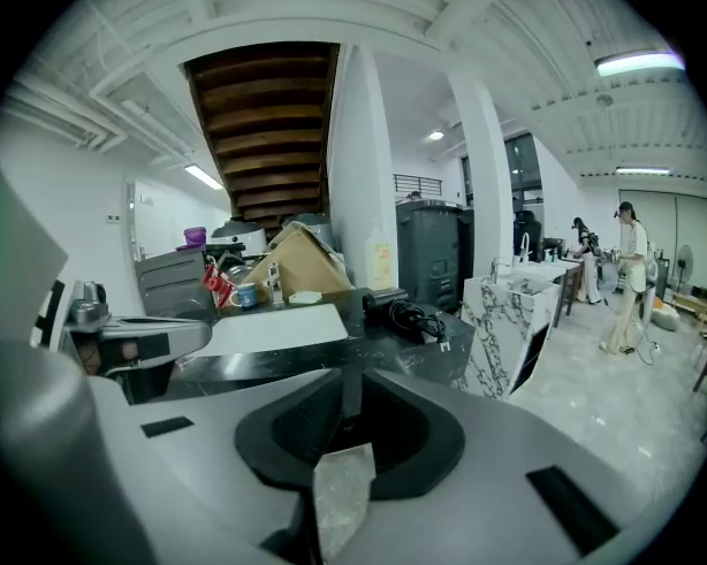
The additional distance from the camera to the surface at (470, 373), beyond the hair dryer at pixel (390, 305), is five hundred sixteen millimetres.
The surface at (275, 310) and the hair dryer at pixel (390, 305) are four hundred thirty-three millimetres apart.
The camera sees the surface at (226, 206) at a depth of three thousand three hundred forty millimetres.
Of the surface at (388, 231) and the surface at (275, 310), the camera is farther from the surface at (388, 231).
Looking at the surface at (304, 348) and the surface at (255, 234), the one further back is the surface at (255, 234).
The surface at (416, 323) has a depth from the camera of three hundred sixty-eight millimetres.
